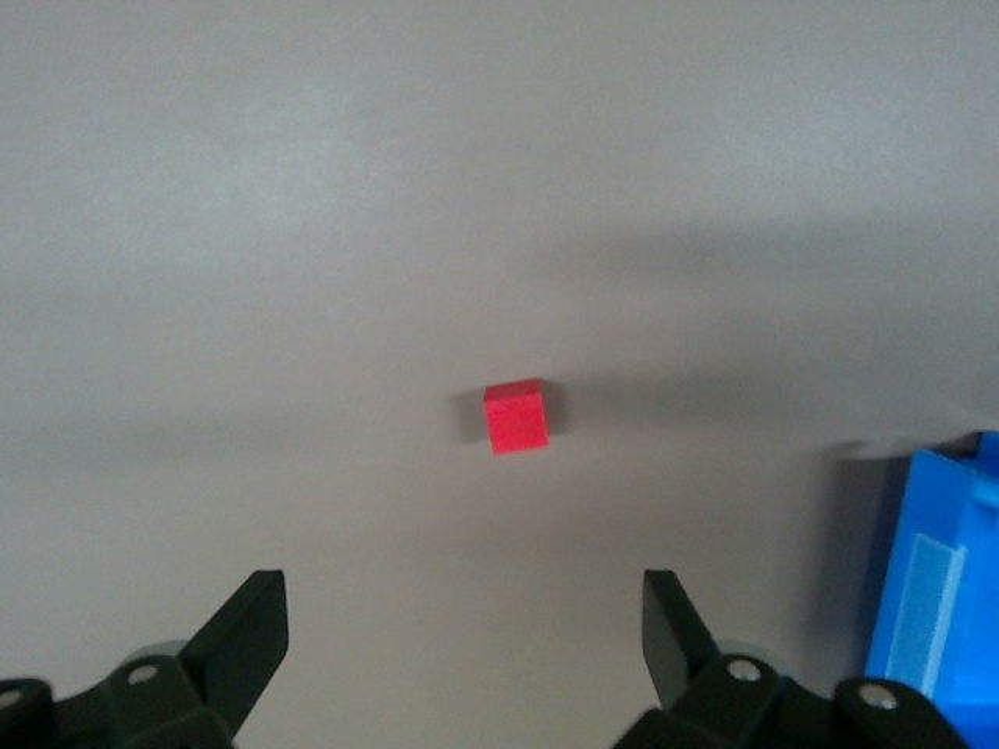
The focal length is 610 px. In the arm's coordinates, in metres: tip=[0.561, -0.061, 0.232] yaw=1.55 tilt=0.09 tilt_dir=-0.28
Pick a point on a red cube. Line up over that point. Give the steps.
Red cube: pixel (517, 418)
Going straight down, the gripper lands at: (495, 424)
Error right in the image ≈ 0.014 m
Error up in the image ≈ 0.003 m
Image right, in the arm's axes = (cos(yaw), sin(yaw)) = (cos(1.55), sin(1.55)) = (0.021, 1.000)
Image up, in the arm's axes = (-sin(yaw), cos(yaw)) = (-1.000, 0.021)
Move = error right × image right + error up × image up = 0.014 × (0.021, 1.000) + 0.003 × (-1.000, 0.021) = (-0.003, 0.014) m
New position = tip + move = (0.561, -0.061) + (-0.003, 0.014) = (0.558, -0.047) m
Distance to move = √((-0.003)² + 0.014²) = 0.014 m
Lined up before the move (within 0.02 m)? 0.014 < 0.02, so yes
